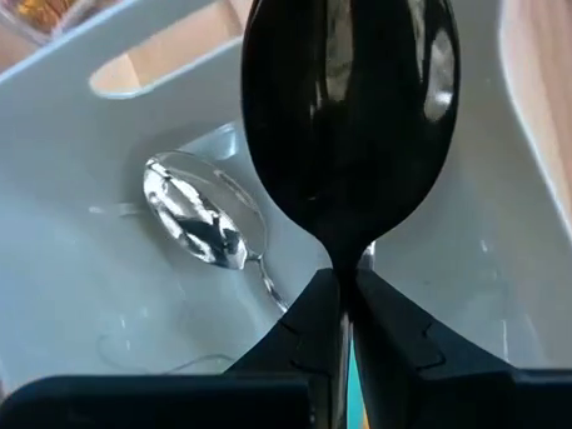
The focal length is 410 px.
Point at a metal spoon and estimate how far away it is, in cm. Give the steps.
Location: (205, 208)
Edges: (197, 258), (250, 197)
Size in the image = √((250 - 197)² + (258 - 197)²) = 81 px
True size ≈ 3.0 cm
Depth = focal length × true size / size in the image = 410 × 3.0 / 81 = 15.2 cm
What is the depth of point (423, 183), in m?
0.09
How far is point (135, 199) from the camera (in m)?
0.17
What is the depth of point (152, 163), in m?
0.15
